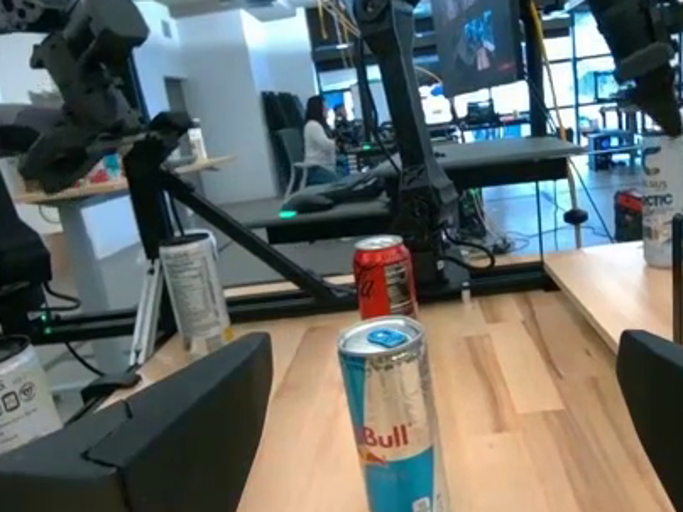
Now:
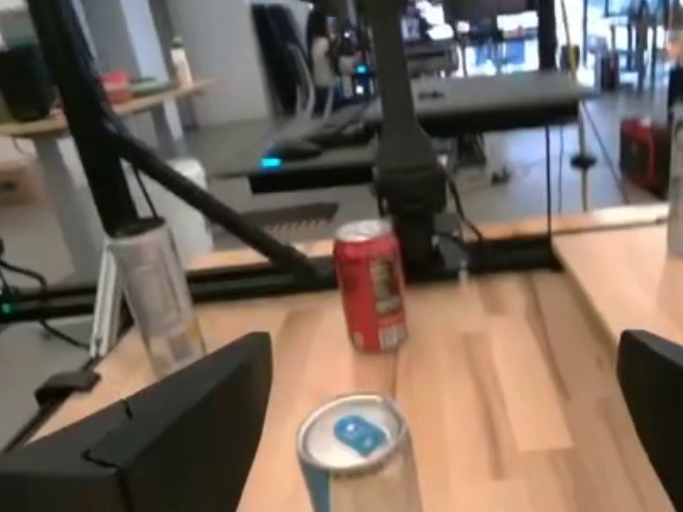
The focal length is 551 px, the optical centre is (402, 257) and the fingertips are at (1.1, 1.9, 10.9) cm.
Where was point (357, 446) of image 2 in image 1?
[385, 344]
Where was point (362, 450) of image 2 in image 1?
[390, 346]
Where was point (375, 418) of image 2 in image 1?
[399, 330]
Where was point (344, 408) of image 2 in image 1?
[374, 325]
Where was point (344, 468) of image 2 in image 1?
[377, 356]
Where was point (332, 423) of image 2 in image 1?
[365, 334]
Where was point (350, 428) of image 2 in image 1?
[380, 335]
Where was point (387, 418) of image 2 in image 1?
[409, 329]
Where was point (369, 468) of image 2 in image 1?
[396, 357]
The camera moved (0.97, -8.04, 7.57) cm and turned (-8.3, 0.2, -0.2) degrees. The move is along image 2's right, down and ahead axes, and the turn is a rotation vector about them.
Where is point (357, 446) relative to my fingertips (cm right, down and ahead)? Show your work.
In image 1: (385, 344)
Lens distortion: small
Corrected for the turn = (385, 344) rotated by (8.3, -0.2, 0.2) degrees = (383, 263)
Parallax in y = 263 − 446 = -183 px
Pixels from centre = 263 − 257 = 6 px
Depth = (focal length × move down − pixels from centre × move ahead) ÷ parallax = (551 × (-8.04) − 6 × 7.57) ÷ (-183) = (-4430.04 − 45.42) ÷ (-183) = -4475.46 ÷ (-183) = 24.5 cm
Right of the camera = (x − centre x) × depth ÷ focal length = (357 − 402) × 24.5 ÷ 551 = -2.0 cm
Down from the camera = (y − centre y) × depth ÷ focal length = (446 − 257) × 24.5 ÷ 551 = 8.4 cm
From the fingertips = (right, down, depth) − fingertips = (-2.0, 8.4, 24.5) − (1.1, 1.9, 10.9) = (-3.1, 6.5, 13.6) cm
Between the fingers? no
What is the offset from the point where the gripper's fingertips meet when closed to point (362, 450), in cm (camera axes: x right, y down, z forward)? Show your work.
In image 1: (390, 346)
Lens distortion: small
Corrected for the turn = (390, 346) rotated by (8.3, -0.2, 0.2) degrees = (388, 265)
Parallax in y = 265 − 450 = -185 px
Pixels from centre = 265 − 257 = 8 px
Depth = (focal length × move down − pixels from centre × move ahead) ÷ parallax = (551 × (-8.04) − 8 × 7.57) ÷ (-185) = (-4430.04 − 60.56) ÷ (-185) = -4490.6 ÷ (-185) = 24.3 cm
Right of the camera = (x − centre x) × depth ÷ focal length = (362 − 402) × 24.3 ÷ 551 = -1.8 cm
Down from the camera = (y − centre y) × depth ÷ focal length = (450 − 257) × 24.3 ÷ 551 = 8.5 cm
From the fingertips = (right, down, depth) − fingertips = (-1.8, 8.5, 24.3) − (1.1, 1.9, 10.9) = (-2.9, 6.6, 13.4) cm
Between the fingers? no
